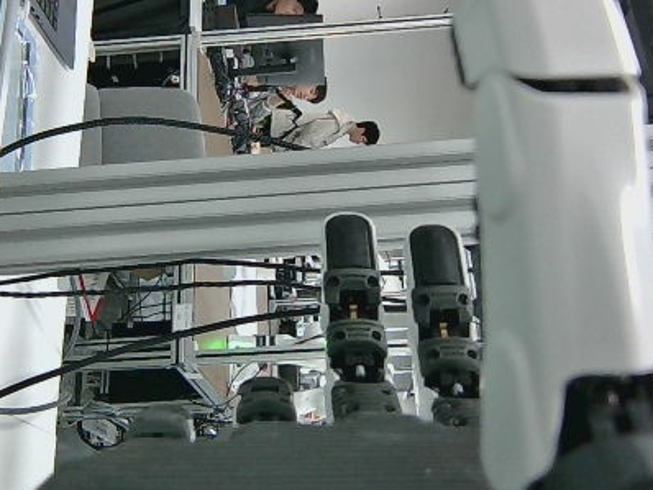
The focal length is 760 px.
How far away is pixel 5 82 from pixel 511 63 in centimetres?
31.8

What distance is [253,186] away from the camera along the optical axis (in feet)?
1.51

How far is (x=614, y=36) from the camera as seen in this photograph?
3.82 inches

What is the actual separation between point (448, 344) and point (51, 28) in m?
1.10

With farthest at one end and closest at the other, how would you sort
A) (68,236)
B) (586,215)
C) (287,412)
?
(68,236)
(287,412)
(586,215)

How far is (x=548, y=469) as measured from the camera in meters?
0.09

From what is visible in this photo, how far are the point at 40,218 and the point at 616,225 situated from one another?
0.42 meters

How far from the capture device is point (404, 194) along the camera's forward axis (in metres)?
0.46

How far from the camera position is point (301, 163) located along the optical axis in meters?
0.47

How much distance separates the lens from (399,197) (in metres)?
0.46

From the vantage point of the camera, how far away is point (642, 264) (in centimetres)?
9.0

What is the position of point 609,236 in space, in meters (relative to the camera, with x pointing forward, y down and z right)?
(0.089, -0.001, 0.032)

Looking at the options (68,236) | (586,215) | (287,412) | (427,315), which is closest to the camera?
(586,215)

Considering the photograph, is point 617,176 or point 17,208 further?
point 17,208

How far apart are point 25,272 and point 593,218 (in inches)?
17.40

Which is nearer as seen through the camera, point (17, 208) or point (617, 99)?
point (617, 99)

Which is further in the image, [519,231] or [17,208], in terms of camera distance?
[17,208]

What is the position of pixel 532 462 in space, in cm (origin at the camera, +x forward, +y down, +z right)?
(8.8, 2.5, 2.3)

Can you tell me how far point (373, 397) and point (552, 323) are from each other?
121 mm

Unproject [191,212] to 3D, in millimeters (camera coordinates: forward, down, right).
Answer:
(456, -20, -82)

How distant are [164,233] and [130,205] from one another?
28mm

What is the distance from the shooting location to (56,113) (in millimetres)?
1216

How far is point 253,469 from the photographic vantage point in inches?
4.18
